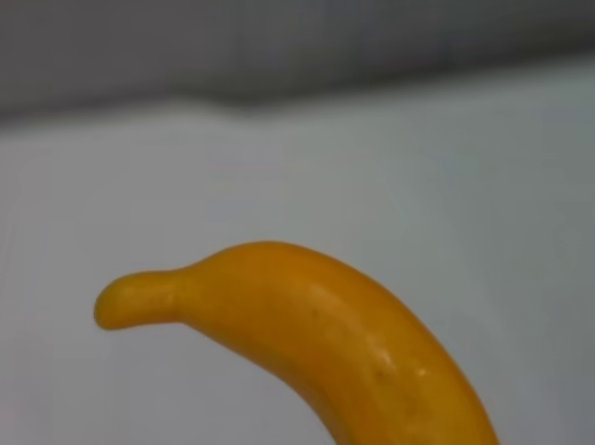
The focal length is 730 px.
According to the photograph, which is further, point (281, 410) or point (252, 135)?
point (252, 135)

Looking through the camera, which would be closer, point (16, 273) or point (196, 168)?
point (16, 273)

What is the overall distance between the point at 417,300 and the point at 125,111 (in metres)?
0.247

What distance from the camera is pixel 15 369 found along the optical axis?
389 mm

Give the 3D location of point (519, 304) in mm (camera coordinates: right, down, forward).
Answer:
(127, 47, 426)

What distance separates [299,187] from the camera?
500mm

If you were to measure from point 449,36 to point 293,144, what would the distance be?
13.4 centimetres

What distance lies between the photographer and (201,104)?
52.6 cm

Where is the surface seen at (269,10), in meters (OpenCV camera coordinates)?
(-0.019, -0.141, 0.484)

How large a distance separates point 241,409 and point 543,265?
0.205 metres

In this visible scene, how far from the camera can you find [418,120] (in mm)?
554

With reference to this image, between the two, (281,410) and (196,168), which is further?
(196,168)

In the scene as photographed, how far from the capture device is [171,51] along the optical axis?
1.613 feet

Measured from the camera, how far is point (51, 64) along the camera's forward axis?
483mm

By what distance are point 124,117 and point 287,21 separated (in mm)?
136

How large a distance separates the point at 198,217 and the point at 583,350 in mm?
241

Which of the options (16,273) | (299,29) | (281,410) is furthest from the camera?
(299,29)

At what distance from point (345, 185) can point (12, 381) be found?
0.791 feet

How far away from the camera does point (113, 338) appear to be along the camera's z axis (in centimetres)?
40.4

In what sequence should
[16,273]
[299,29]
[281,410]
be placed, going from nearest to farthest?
[281,410], [16,273], [299,29]

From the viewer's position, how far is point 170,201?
48.8 centimetres

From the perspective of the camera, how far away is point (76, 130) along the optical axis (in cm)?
52.7

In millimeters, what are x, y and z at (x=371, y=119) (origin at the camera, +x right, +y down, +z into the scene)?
(56, -79, 560)
